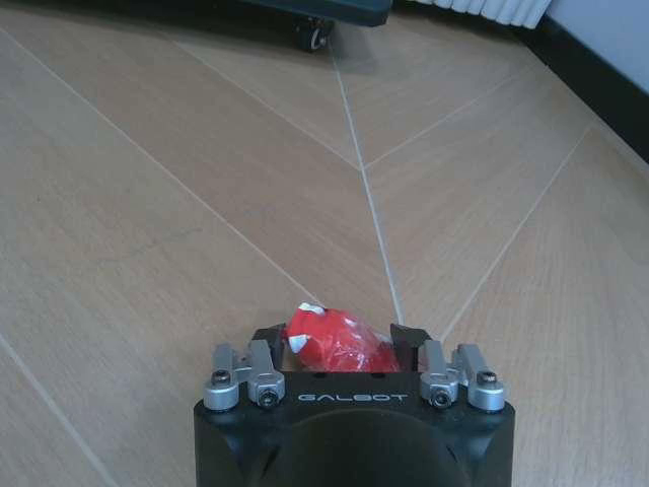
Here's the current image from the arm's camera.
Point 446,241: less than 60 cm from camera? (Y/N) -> Y.
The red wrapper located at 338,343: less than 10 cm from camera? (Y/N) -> N.
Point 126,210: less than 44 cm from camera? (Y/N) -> Y.
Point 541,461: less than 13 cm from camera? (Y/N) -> N.
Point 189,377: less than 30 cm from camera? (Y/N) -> Y.
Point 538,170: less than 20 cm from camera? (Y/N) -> N.
